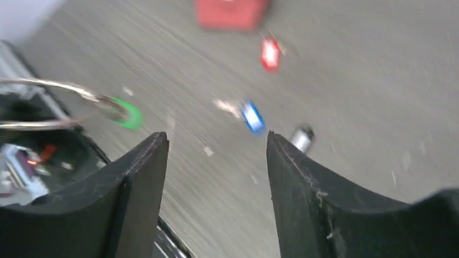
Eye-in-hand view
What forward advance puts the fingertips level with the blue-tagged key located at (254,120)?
Approximately 7.7in.
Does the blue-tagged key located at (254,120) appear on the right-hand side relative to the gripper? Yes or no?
yes
